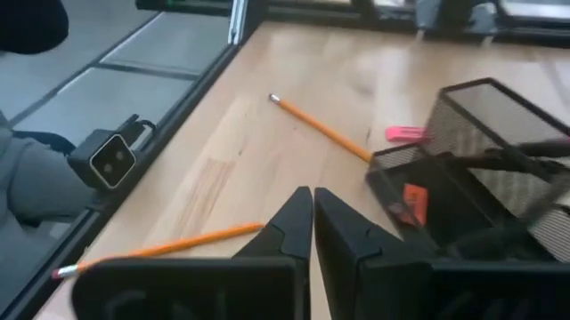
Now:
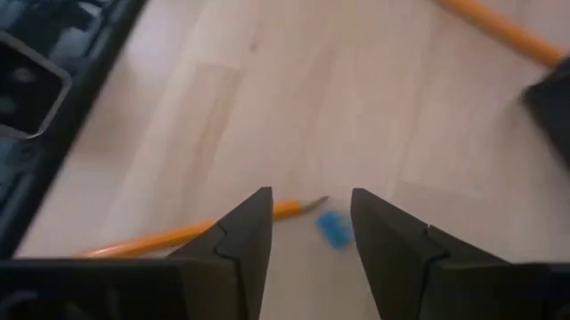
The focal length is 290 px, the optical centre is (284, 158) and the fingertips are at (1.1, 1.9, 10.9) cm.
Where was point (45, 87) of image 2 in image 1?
[125, 163]
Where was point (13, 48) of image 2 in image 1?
[122, 140]
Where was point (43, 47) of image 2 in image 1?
[128, 142]
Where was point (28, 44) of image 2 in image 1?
[125, 140]
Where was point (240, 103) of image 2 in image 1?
[231, 179]
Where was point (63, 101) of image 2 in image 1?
[129, 172]
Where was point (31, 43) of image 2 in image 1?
[126, 139]
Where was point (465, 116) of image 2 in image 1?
[340, 185]
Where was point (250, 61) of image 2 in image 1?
[238, 159]
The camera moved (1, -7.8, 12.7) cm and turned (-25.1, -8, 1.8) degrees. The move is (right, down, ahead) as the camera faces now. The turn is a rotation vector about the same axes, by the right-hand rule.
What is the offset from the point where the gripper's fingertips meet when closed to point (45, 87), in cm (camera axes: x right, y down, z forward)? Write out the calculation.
Same point in image 1: (125, 163)
Lens distortion: small
With the camera's turn undone = (125, 163) rotated by (25.1, 8, -1.8) degrees = (162, 37)
Disparity in x = 162 - 45 = 117 px
Pixels from centre = 162 - 284 = -122 px
Depth = (focal length · move right - pixels from centre · move ahead) / disparity = (290 · 1 - (-122) · 12.7) / 117 = (290 - (-1549.4)) / 117 = 1839.4 / 117 = 15.7 cm
Right of the camera ≈ -13.1 cm
Down from the camera ≈ -3.9 cm
From the fingertips = (right, down, depth) - fingertips = (-13.1, -3.9, 15.7) - (1.1, 1.9, 10.9) = (-14.2, -5.8, 4.8) cm
If I closed now, would that point be between the fingertips? no
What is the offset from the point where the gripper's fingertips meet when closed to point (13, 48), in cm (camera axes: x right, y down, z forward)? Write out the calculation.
Same point in image 1: (122, 140)
Lens distortion: small
With the camera's turn undone = (122, 140) rotated by (25.1, 8, -1.8) degrees = (153, 11)
Disparity in x = 153 - 13 = 140 px
Pixels from centre = 153 - 284 = -131 px
Depth = (focal length · move right - pixels from centre · move ahead) / disparity = (290 · 1 - (-131) · 12.7) / 140 = (290 - (-1663.7)) / 140 = 1953.7 / 140 = 14.0 cm
Right of the camera = (x - centre x) · depth / focal length = (13 - 284) · 14.0 / 290 = -13.1 cm
Down from the camera = (y - centre y) · depth / focal length = (48 - 158) · 14.0 / 290 = -5.3 cm
From the fingertips = (right, down, depth) - fingertips = (-13.1, -5.3, 14.0) - (1.1, 1.9, 10.9) = (-14.2, -7.2, 3.1) cm
If I closed now, would that point be between the fingertips? no
